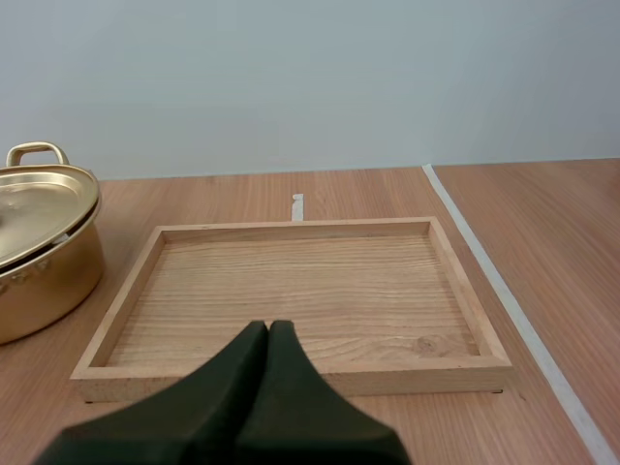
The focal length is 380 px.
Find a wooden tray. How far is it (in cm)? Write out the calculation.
Location: (378, 295)
Edges: (106, 314), (479, 303)
Size in pixels = √((479 − 106)² + (314 − 303)²) = 373 px
Physical size ≈ 25.9 cm
Distance = focal length × physical size ÷ size in pixels = 380 × 25.9 ÷ 373 = 26.4 cm
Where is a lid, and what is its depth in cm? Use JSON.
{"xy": [46, 199], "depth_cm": 30.1}
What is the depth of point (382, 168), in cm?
47.8
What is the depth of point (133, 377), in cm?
22.0
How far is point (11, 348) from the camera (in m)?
0.27
